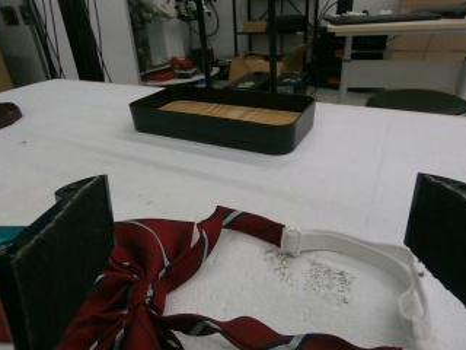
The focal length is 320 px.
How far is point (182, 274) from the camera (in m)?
0.166
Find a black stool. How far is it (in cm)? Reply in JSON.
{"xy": [428, 101], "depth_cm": 106.6}
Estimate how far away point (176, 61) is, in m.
2.807
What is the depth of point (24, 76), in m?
2.002
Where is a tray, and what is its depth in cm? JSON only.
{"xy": [229, 121], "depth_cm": 29.9}
